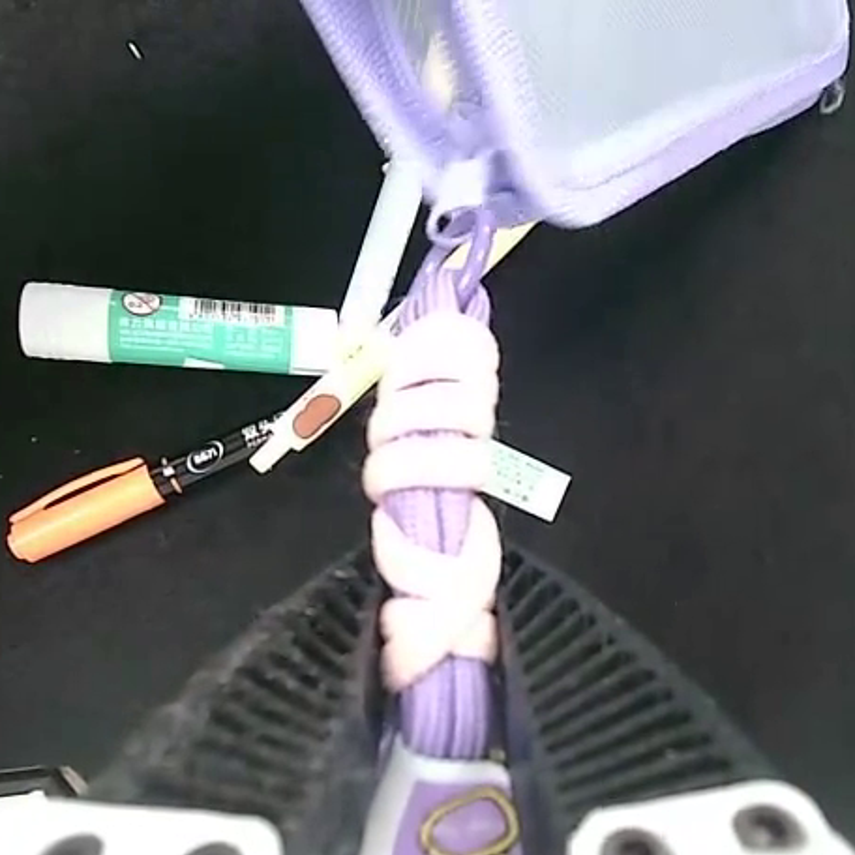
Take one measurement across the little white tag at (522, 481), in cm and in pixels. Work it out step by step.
Physical span ≈ 1.7 cm
Edges: (512, 504), (535, 457)
Apparent span = √((535 - 512)² + (504 - 457)²) = 52 px
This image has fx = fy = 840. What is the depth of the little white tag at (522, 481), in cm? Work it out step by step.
Distance = focal length · physical span / apparent span = 840 · 1.7 / 52 = 27.5 cm
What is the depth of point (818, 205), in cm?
28.8
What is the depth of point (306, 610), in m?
0.108
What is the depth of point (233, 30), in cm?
23.9
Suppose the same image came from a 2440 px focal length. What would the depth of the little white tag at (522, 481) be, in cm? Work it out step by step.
Distance = focal length · physical span / apparent span = 2440 · 1.7 / 52 = 79.8 cm
